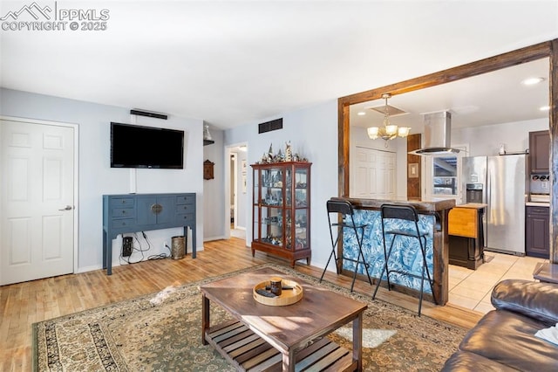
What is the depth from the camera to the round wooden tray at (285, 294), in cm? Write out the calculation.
Opposite edges: (252, 292), (303, 292)
Real span across the line of sight ~ 34.9 cm
Span in pixels = 303 - 252 = 51 px
Focal length ~ 280 px
Depth = focal length * real span / span in pixels = 280 * 34.9 / 51 = 191.6 cm
